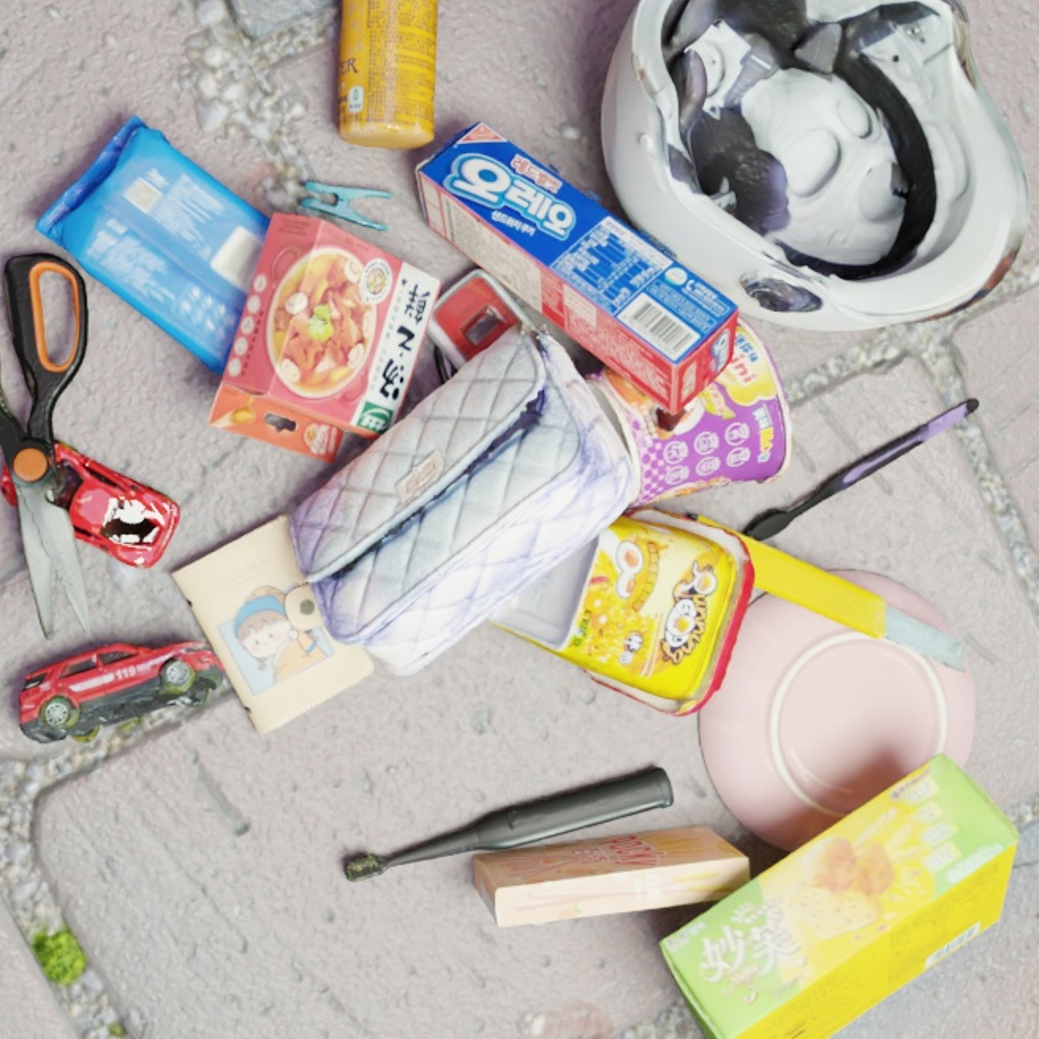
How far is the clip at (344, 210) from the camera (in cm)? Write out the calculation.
Opposite edges: (302, 183), (389, 199)
Real size ≈ 5.5 cm
Size in the image = √((389 − 302)² + (199 − 183)²) = 88 px
Focal length ≈ 1450 px
Depth = focal length × real size / size in the image = 1450 × 5.5 / 88 = 90.6 cm
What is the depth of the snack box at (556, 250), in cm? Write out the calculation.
Opposite edges: (434, 154), (719, 374)
Real size ≈ 20.8 cm
Size in the image = √((719 − 434)² + (374 − 154)²) = 360 px
Depth = focal length × real size / size in the image = 1450 × 20.8 / 360 = 83.8 cm
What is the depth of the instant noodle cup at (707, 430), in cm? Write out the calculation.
Opposite edges: (623, 440), (782, 385)
Real size ≈ 10.1 cm
Size in the image = √((782 − 623)² + (440 − 385)²) = 168 px
Depth = focal length × real size / size in the image = 1450 × 10.1 / 168 = 87.2 cm
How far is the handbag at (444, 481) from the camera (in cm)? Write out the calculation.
Opposite edges: (321, 613), (598, 398)
Real size ≈ 20.0 cm
Size in the image = √((598 − 321)² + (613 − 398)²) = 351 px
Depth = focal length × real size / size in the image = 1450 × 20.0 / 351 = 82.6 cm
